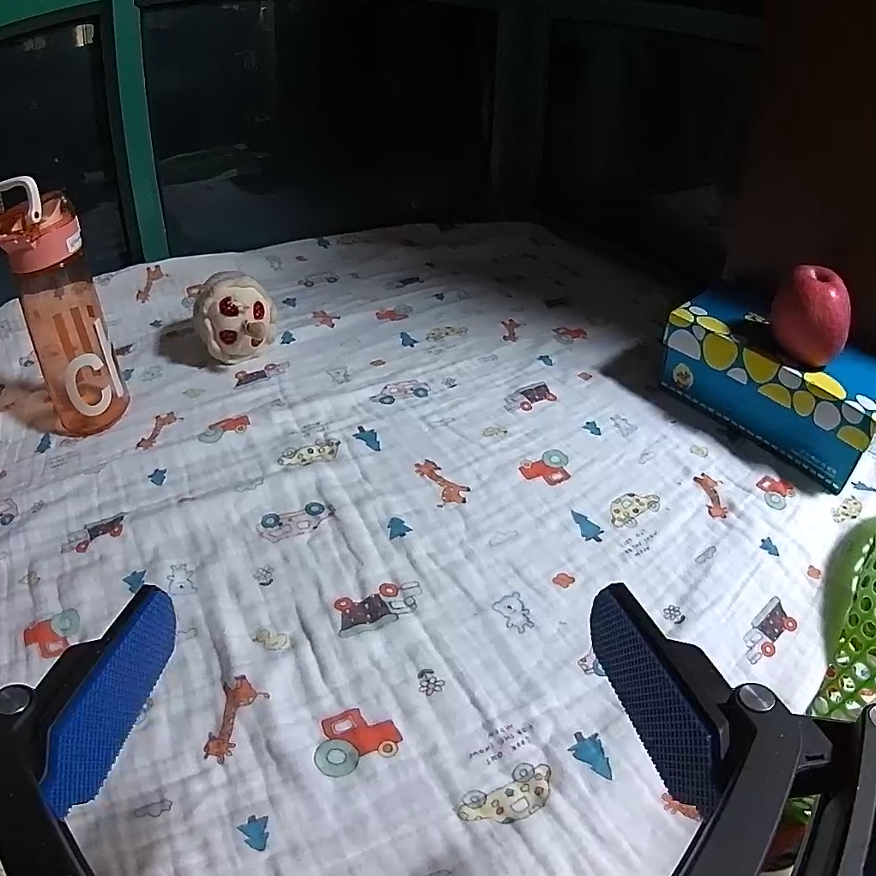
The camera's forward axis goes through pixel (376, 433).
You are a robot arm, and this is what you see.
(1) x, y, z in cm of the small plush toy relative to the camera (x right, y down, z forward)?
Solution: [-13.5, -11.2, 47.8]
